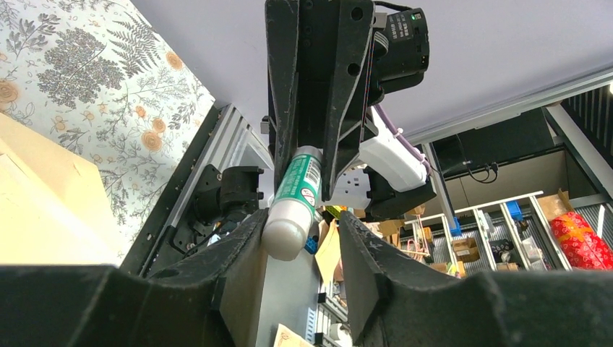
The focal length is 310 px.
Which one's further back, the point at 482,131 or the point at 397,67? The point at 482,131 is the farther one.
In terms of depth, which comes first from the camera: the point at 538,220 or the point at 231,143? The point at 231,143 is closer to the camera.
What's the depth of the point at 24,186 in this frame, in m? Maybe 0.374m.
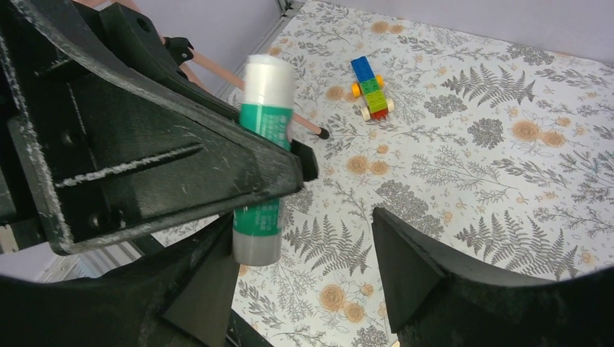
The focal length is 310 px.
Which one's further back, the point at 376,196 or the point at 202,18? The point at 202,18 is the farther one.
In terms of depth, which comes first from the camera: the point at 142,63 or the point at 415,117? The point at 142,63 is closer to the camera.
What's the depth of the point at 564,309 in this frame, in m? Maybe 0.041m.
